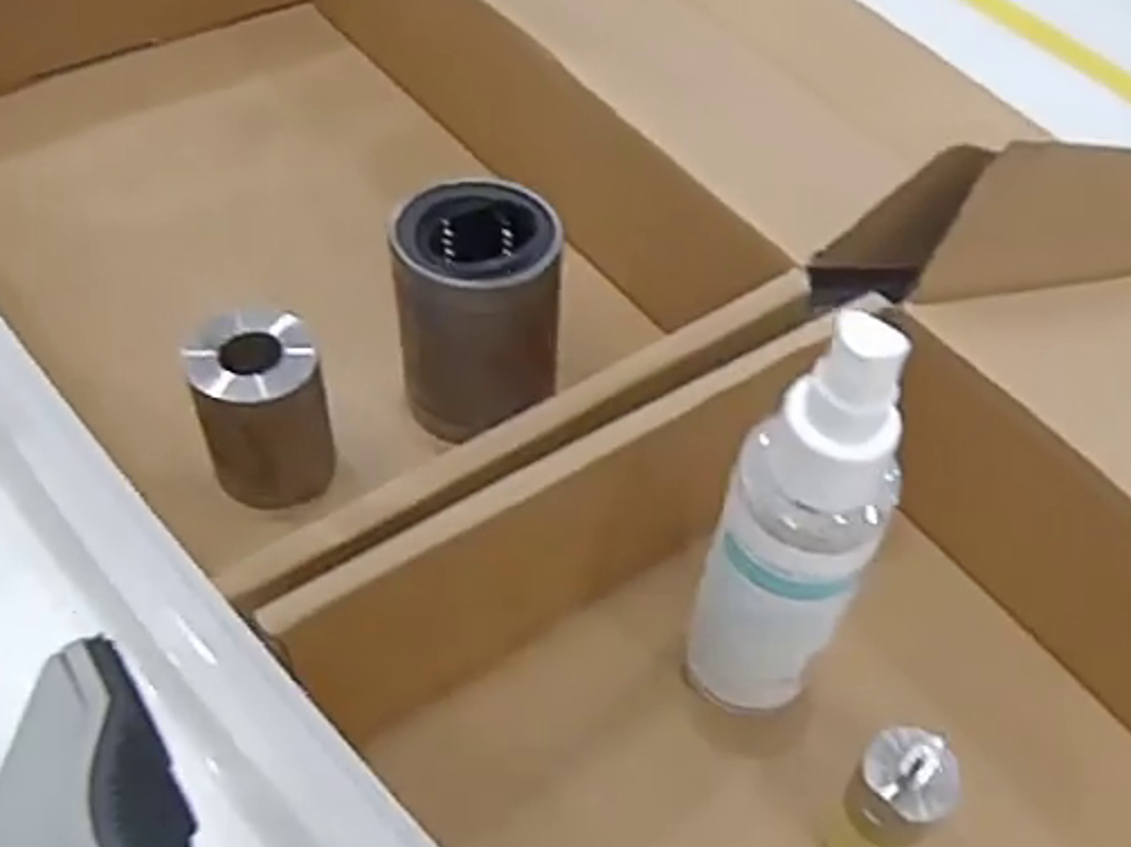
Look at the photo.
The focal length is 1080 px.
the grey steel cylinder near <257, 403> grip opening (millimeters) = 37
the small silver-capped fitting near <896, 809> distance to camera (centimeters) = 26.9
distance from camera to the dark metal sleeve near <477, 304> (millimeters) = 316
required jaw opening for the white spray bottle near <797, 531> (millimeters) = 39
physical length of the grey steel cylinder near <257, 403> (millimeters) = 60
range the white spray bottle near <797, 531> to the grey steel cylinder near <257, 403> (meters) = 0.163
